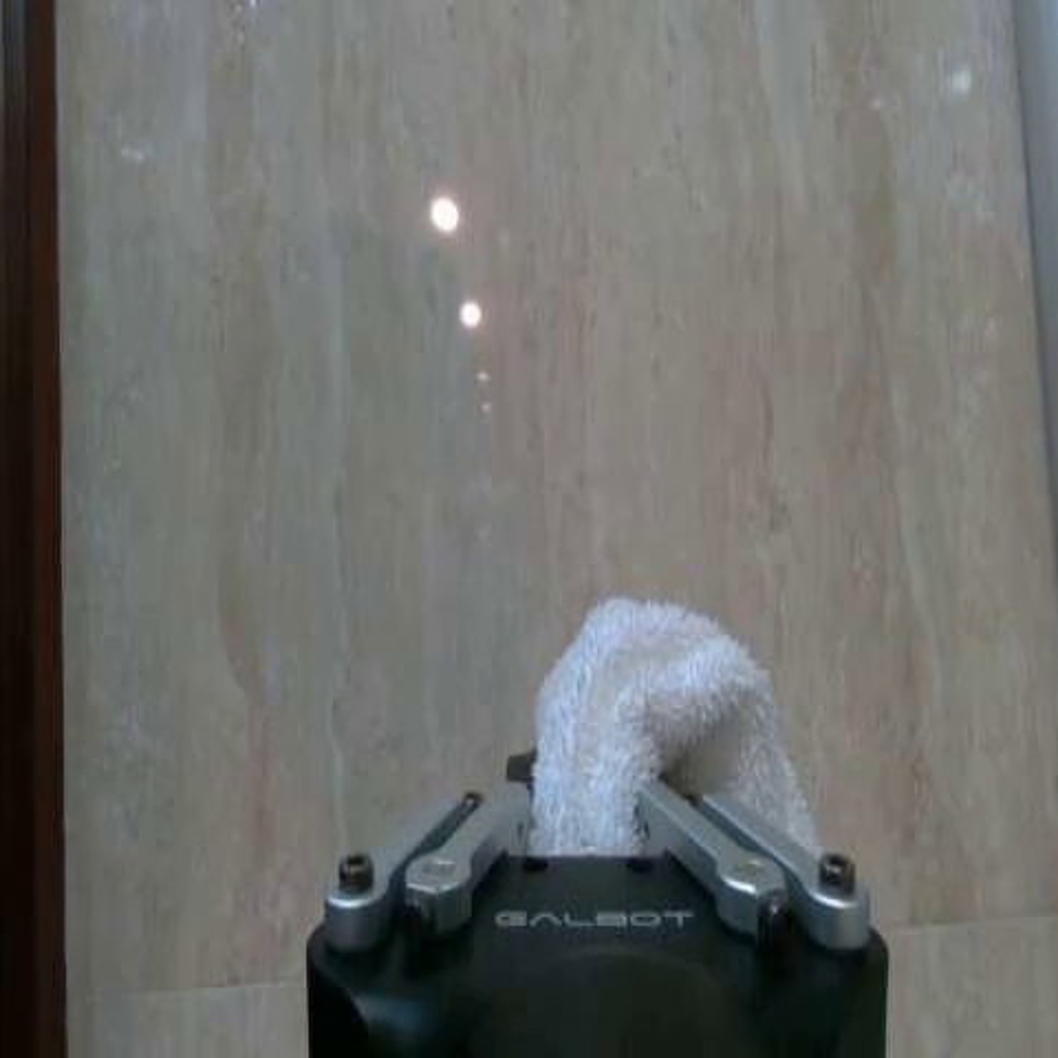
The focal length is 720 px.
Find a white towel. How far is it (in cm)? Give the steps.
Position in the image: (655, 693)
Edge pixels: (538, 727), (779, 727)
Size in pixels = 779 - 538 = 241 px
Actual size ≈ 6.1 cm
Distance from the camera = focal length × actual size / size in pixels = 720 × 6.1 / 241 = 18.2 cm
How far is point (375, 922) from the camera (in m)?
0.121
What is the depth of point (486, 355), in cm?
34.3
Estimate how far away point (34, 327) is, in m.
0.340
